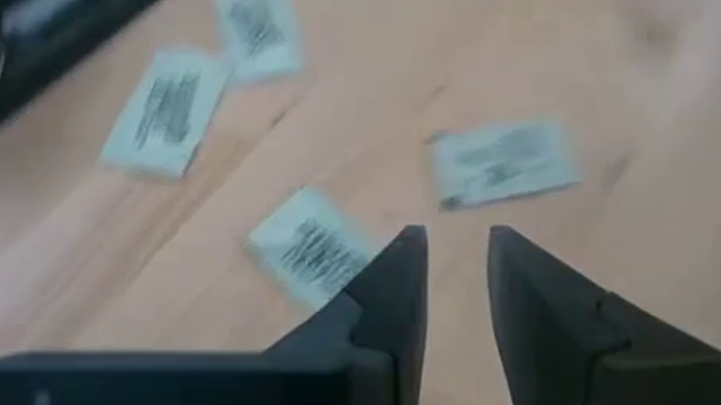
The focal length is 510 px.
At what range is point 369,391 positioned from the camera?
46mm

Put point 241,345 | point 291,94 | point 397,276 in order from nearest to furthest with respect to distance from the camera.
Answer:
point 397,276 → point 241,345 → point 291,94

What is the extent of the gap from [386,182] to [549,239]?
72mm

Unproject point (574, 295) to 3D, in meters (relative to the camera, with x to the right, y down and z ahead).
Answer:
(0.032, 0.014, 0.073)

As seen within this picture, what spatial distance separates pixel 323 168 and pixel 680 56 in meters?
0.197

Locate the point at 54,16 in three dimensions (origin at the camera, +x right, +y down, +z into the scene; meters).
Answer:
(-0.139, -0.085, 0.241)

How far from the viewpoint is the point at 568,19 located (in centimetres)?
25.8

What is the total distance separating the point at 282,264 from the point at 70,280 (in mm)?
76

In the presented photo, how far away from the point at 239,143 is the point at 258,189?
0.078 feet

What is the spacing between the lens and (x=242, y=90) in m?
0.233

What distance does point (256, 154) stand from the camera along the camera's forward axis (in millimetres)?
219

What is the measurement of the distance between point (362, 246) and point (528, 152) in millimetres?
86

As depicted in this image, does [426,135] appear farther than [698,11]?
No

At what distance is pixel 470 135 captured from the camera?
224 mm

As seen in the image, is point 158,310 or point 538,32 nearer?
point 158,310

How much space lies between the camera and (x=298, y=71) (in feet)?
0.779

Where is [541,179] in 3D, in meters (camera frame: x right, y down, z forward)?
(0.079, -0.010, 0.216)

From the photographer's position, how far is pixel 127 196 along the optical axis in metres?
0.210

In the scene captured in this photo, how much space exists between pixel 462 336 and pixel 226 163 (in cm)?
11.7

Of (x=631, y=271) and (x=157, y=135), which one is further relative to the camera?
(x=157, y=135)

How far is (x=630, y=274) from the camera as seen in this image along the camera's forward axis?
199 millimetres

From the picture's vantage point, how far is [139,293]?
19.4 centimetres

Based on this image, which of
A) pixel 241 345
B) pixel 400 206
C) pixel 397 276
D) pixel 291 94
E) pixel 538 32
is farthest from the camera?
pixel 538 32
